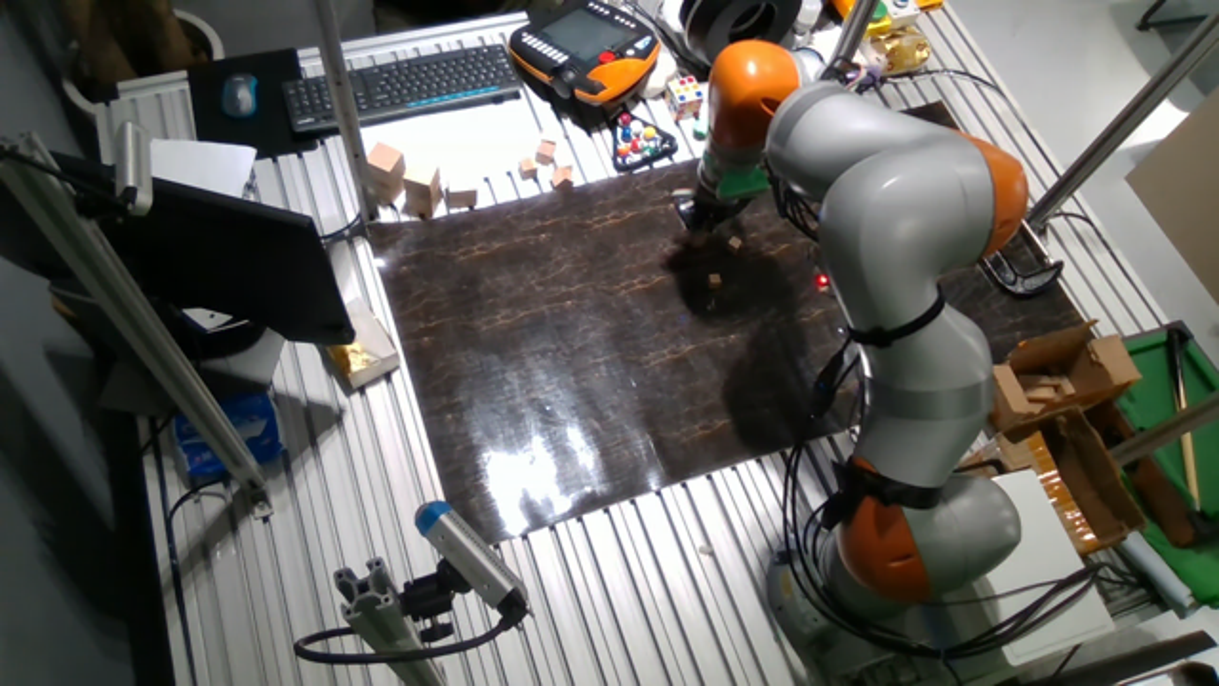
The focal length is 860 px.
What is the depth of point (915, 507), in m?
0.935
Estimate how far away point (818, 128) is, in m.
0.997
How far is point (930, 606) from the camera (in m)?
0.970
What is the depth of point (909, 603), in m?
0.966
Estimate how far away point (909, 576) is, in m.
0.951
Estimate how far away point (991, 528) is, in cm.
97.5
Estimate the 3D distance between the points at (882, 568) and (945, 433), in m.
0.167
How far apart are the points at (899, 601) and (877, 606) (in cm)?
2.7
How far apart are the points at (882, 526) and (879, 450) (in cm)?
8.3
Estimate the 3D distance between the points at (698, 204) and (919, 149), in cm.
57.8
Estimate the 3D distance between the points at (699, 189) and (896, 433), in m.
0.620
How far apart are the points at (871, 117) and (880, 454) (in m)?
0.379
